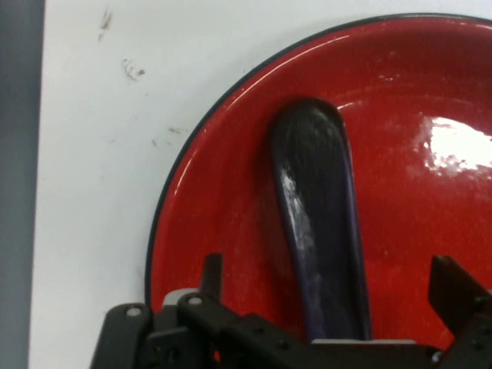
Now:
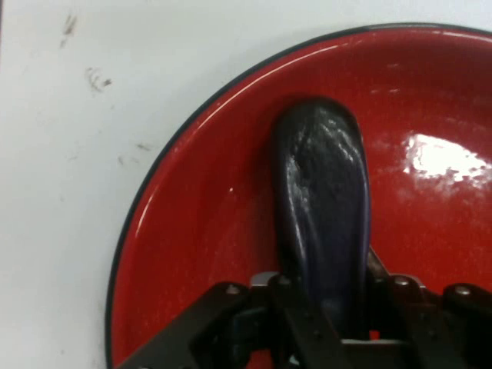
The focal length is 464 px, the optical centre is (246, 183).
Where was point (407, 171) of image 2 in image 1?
[416, 149]
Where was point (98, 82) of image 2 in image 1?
[133, 72]
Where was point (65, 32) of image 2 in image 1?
[102, 27]
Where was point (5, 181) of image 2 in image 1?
[52, 162]
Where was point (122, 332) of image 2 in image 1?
[160, 292]
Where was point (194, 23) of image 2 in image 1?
[218, 16]
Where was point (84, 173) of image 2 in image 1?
[122, 154]
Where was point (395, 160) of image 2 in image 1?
[405, 139]
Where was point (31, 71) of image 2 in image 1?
[73, 63]
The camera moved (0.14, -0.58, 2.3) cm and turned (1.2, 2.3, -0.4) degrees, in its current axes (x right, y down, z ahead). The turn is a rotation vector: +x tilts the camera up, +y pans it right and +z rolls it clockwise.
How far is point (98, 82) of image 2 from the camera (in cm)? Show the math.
Match in image 1: (133, 72)
Lens distortion: small
Without the rotation = (133, 72) rotated by (-1.2, -2.3, 0.4) degrees = (114, 80)
Parallax in x = 114 − 98 = 16 px
Pixels from centre = 114 − 246 = -132 px
Depth = (focal length × move right − pixels from centre × move ahead) / parallax = (464 × 0.14 − (-132) × 2.3) / 16 = (64.96 − (-303.6)) / 16 = 368.56 / 16 = 23.0 cm
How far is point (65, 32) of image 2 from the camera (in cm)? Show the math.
Match in image 1: (102, 27)
Lens distortion: small
Without the rotation = (102, 27) rotated by (-1.2, -2.3, 0.4) degrees = (83, 35)
Parallax in x = 83 − 65 = 18 px
Pixels from centre = 83 − 246 = -163 px
Depth = (focal length × move right − pixels from centre × move ahead) / parallax = (464 × 0.14 − (-163) × 2.3) / 18 = (64.96 − (-374.9)) / 18 = 439.86 / 18 = 24.4 cm
